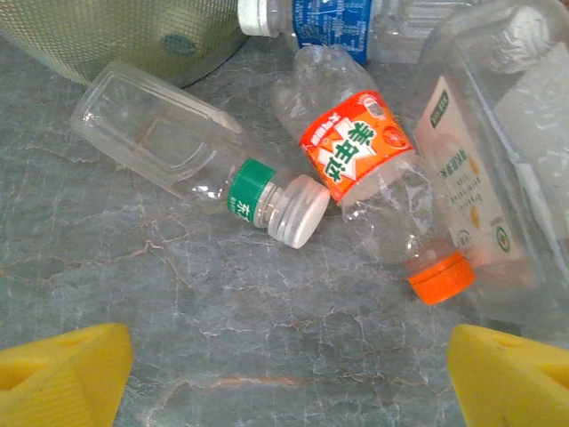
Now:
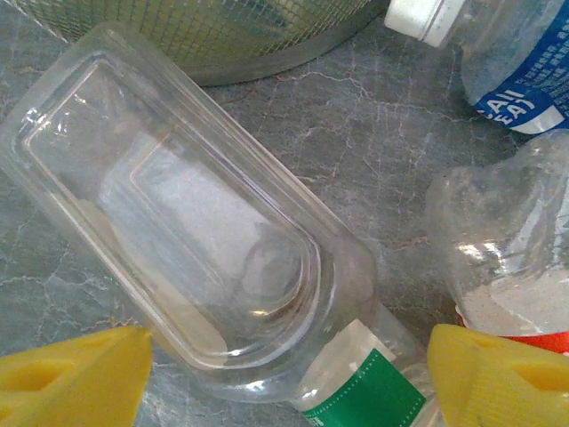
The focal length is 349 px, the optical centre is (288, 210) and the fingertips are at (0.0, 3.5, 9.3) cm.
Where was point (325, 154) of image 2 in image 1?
[237, 108]
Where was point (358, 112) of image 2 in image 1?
[251, 82]
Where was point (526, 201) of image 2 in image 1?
[296, 79]
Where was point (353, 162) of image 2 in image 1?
[253, 108]
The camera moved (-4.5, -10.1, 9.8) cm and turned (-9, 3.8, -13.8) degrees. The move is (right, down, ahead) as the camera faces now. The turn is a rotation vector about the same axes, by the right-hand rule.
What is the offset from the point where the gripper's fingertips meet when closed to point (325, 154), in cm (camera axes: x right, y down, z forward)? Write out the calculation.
Match in image 1: (237, 108)
Lens distortion: small
Without the rotation = (237, 108) rotated by (9, -3.8, 13.8) degrees = (244, 31)
Disparity in y = 31 - 154 = -123 px
Pixels from centre = 31 - 210 = -179 px
Depth = (focal length × move down - pixels from centre × move ahead) / disparity = (349 × (-10.1) - (-179) × 9.8) / (-123) = (-3524.9 - (-1754.2)) / (-123) = -1770.7 / (-123) = 14.4 cm
Right of the camera = (x - centre x) × depth / focal length = (325 - 288) × 14.4 / 349 = 1.5 cm
Down from the camera = (y - centre y) × depth / focal length = (154 - 210) × 14.4 / 349 = -2.3 cm
Offset = (right, down, depth) - fingertips = (1.5, -2.3, 14.4) - (0.0, 3.5, 9.3) = (1.5, -5.8, 5.1) cm
Is that point where the fingertips would close? no
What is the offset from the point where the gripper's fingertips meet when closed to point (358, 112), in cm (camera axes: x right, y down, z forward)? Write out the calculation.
Match in image 1: (251, 82)
Lens distortion: small
Without the rotation = (251, 82) rotated by (9, -3.8, 13.8) degrees = (265, 6)
Disparity in y = 6 - 112 = -106 px
Pixels from centre = 6 - 210 = -204 px
Depth = (focal length × move down - pixels from centre × move ahead) / disparity = (349 × (-10.1) - (-204) × 9.8) / (-106) = (-3524.9 - (-1999.2)) / (-106) = -1525.7 / (-106) = 14.4 cm
Right of the camera = (x - centre x) × depth / focal length = (358 - 288) × 14.4 / 349 = 2.9 cm
Down from the camera = (y - centre y) × depth / focal length = (112 - 210) × 14.4 / 349 = -4.0 cm
Offset = (right, down, depth) - fingertips = (2.9, -4.0, 14.4) - (0.0, 3.5, 9.3) = (2.9, -7.5, 5.1) cm
Is that point where the fingertips would close? no
